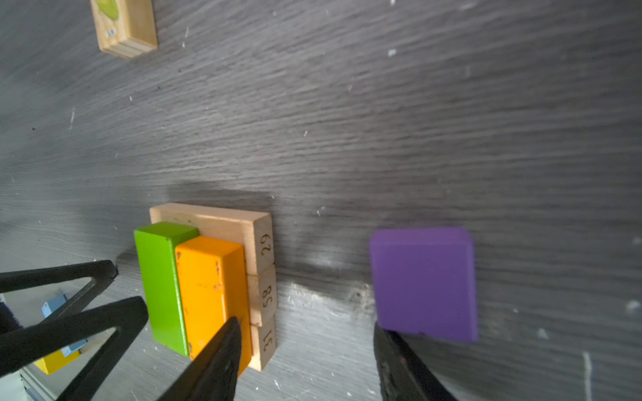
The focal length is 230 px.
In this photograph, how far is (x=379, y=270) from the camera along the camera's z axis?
7.6 centimetres

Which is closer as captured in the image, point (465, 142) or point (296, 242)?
point (465, 142)

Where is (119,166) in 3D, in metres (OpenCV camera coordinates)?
(-0.133, -0.024, 0.160)

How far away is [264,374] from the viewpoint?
13.4cm

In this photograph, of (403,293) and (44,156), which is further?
(44,156)

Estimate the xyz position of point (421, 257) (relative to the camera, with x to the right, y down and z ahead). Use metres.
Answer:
(0.035, 0.016, 0.070)

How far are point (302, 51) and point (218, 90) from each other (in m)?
0.046

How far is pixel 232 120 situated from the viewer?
0.359ft

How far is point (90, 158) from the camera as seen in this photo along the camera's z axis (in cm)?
17.6

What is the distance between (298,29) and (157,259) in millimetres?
114

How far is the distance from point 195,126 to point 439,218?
0.400ft

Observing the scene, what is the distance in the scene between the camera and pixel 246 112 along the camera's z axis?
0.345 ft

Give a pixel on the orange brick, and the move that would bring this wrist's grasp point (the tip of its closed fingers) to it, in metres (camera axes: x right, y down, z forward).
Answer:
(208, 284), offset (-0.041, -0.018, 0.001)

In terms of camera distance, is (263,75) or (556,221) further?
(263,75)

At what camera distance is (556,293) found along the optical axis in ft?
0.224

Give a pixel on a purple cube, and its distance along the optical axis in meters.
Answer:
(423, 281), 0.071 meters

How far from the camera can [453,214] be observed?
0.251 ft

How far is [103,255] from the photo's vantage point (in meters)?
0.198

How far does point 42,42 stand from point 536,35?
30.0cm
